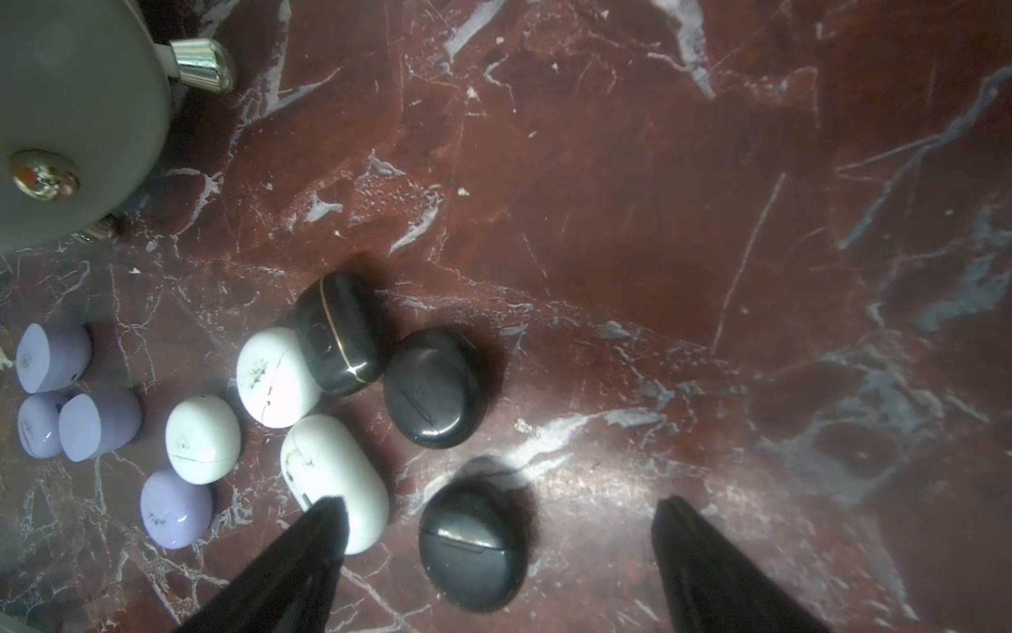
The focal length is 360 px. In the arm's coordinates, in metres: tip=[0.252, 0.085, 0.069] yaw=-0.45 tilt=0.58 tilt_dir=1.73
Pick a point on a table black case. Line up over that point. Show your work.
Table black case: pixel (474, 542)
Where the gripper would land: (548, 439)
Offset right in the picture ≈ -0.026 m
Offset up in the picture ≈ -0.037 m
Picture right, in the arm's axes = (cos(yaw), sin(yaw)) = (cos(-0.45), sin(-0.45)) = (0.900, -0.435)
Picture up, in the arm's axes = (-sin(yaw), cos(yaw)) = (0.435, 0.900)
Move = offset right × picture right + offset up × picture up = -0.026 × (0.900, -0.435) + (-0.037) × (0.435, 0.900) = (-0.039, -0.022) m
Target = tip + move = (0.252, 0.085) + (-0.039, -0.022) = (0.213, 0.063) m
Distance to move = √((-0.039)² + (-0.022)²) = 0.045 m
Lined up already (within 0.02 m)? 0.045 ≥ 0.02, so no
